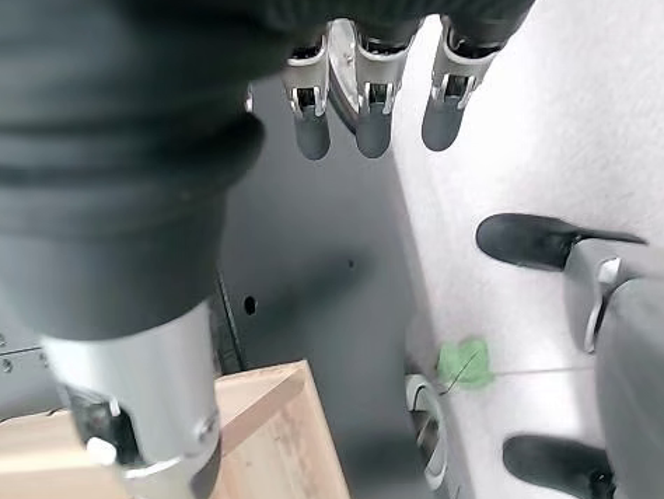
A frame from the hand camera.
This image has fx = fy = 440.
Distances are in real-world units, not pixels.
[INFO] line length the spot at pixel [275, 74] to the spot at pixel [144, 258]: 34 mm
[INFO] the spot at pixel [275, 74] depth: 68 mm
[INFO] the spot at pixel [408, 14] z-depth: 84 mm
[INFO] the spot at pixel [144, 258] distance from lens: 58 mm
[INFO] further back: the spot at pixel [158, 21] or the spot at pixel [533, 213]: the spot at pixel [533, 213]
[INFO] the spot at pixel [510, 393] depth from viewpoint: 619 mm
[INFO] the spot at pixel [528, 147] depth from viewpoint: 579 mm
